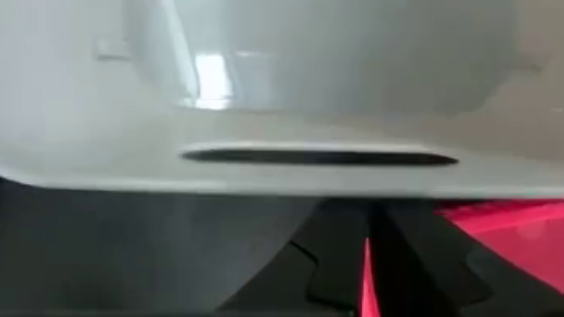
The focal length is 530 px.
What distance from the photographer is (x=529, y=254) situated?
212 mm

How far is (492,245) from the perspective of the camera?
0.700 feet

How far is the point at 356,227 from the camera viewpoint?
3.22 inches

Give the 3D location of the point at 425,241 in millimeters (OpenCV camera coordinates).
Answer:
(21, 12, 76)

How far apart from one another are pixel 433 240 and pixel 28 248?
0.20 metres

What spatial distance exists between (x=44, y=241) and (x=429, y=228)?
0.622 ft

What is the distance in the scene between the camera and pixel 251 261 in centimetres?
22.2

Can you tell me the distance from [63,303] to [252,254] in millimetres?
80

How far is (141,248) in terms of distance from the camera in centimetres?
22.4

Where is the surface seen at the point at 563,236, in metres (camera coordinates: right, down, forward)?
(0.115, 0.032, 0.210)

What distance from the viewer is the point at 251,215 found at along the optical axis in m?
0.22

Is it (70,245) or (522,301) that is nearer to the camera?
(522,301)

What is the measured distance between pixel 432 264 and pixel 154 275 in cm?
17.4

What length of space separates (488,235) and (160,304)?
0.14 meters

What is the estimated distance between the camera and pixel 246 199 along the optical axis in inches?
8.58

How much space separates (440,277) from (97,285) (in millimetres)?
190

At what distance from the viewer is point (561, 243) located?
21.0cm

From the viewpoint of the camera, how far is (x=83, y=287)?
0.23m

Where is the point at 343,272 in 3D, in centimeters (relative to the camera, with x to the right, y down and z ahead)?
(0.8, 1.4, 6.9)
